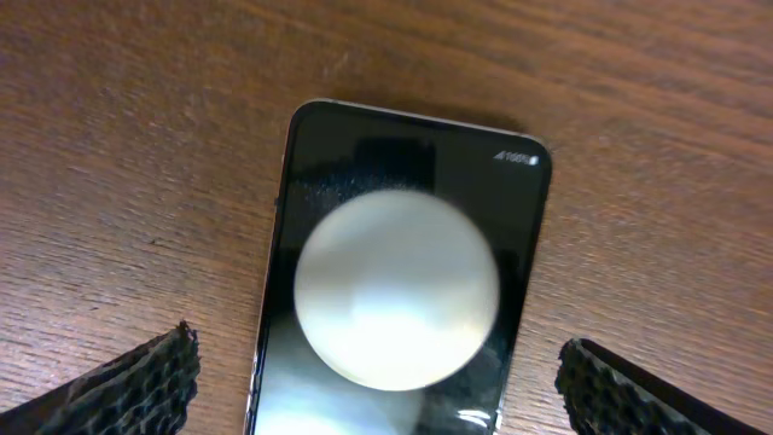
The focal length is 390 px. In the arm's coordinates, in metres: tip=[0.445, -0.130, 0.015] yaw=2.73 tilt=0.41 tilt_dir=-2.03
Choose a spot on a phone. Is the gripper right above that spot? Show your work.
Phone: at (366, 150)
Going straight down, the gripper lands at: (382, 332)
Offset right in the image ≈ -0.005 m
Offset up in the image ≈ 0.051 m
Image right, in the arm's axes = (cos(yaw), sin(yaw)) = (cos(2.73), sin(2.73)) = (-0.916, 0.400)
Image up, in the arm's axes = (-sin(yaw), cos(yaw)) = (-0.400, -0.916)
Move = offset right · image right + offset up · image up = -0.005 · (-0.916, 0.400) + 0.051 · (-0.400, -0.916) = (-0.016, -0.049) m
Target = tip + move = (0.445, -0.130) + (-0.016, -0.049) = (0.429, -0.179) m
Distance to move = √((-0.016)² + (-0.049)²) = 0.052 m
Lined up (within 0.02 m)? 0.052 ≥ 0.02, so no
